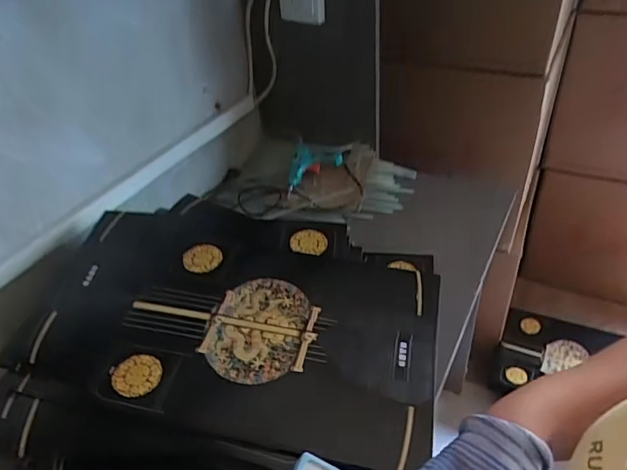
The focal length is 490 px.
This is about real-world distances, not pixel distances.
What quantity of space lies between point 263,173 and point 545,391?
834mm

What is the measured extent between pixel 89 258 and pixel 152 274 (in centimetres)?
10.3

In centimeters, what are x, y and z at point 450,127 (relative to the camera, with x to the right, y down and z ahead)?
(34.3, -26.9, 123.9)

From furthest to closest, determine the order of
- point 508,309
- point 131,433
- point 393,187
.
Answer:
1. point 508,309
2. point 393,187
3. point 131,433

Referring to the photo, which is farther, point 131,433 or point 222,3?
point 222,3

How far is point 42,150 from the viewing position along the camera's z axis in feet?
2.441

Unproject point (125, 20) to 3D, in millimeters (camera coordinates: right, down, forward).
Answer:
(-302, -344, 793)

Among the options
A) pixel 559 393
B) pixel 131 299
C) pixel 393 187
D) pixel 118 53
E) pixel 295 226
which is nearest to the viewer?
pixel 559 393

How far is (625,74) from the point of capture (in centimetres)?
119.0

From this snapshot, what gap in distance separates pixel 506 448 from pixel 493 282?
112.4 centimetres

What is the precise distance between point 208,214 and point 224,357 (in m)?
0.269

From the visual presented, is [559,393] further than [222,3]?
No

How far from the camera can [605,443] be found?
246mm

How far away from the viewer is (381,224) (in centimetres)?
99.4

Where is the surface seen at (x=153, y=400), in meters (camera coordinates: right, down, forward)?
(-0.177, 0.183, 0.546)

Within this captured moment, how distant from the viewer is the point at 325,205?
1.005m

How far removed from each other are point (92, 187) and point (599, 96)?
3.876 feet

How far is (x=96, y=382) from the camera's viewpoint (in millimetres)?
559

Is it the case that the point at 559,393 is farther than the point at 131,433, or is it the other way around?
the point at 131,433

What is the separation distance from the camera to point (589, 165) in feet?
4.376

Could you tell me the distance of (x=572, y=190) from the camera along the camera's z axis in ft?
4.426

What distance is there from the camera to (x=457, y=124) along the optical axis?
3.965 feet

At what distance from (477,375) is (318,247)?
0.965 metres
